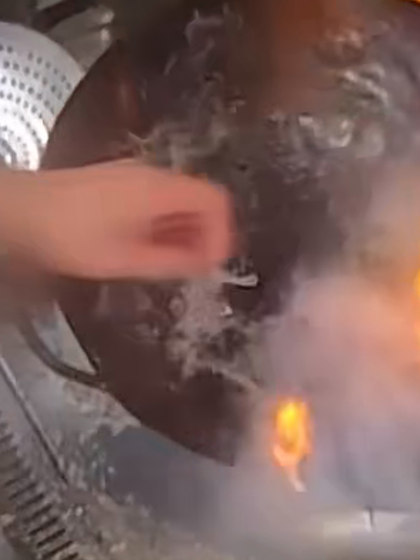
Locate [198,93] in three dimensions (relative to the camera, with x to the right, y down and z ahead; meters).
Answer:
(-0.011, -0.165, 0.840)

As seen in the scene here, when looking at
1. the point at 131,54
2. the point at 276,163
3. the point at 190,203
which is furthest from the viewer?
the point at 276,163

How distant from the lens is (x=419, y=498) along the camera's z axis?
0.65 m

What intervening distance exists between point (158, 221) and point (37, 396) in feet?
1.13

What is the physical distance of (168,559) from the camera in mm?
808

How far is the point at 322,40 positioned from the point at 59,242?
0.41 m

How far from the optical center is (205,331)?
2.540 ft

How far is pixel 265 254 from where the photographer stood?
892 mm

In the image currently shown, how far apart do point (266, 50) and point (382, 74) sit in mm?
106

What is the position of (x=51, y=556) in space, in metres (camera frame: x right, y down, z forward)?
(-0.136, 0.238, 0.800)

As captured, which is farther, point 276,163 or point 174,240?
point 276,163

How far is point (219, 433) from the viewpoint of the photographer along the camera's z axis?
0.62 metres

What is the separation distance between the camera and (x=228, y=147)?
0.87 m

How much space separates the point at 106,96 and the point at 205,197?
0.841ft

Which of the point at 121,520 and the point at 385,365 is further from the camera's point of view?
the point at 121,520

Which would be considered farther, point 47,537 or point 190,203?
point 47,537

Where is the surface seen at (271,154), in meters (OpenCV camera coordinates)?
(0.055, -0.115, 0.882)

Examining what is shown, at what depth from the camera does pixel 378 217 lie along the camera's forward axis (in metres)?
0.86

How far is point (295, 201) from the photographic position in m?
0.87

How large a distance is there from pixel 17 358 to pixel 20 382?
36 mm

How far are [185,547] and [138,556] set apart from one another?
0.04 meters

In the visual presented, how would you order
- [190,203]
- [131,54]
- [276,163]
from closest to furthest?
[190,203] → [131,54] → [276,163]

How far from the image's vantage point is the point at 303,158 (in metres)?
0.90
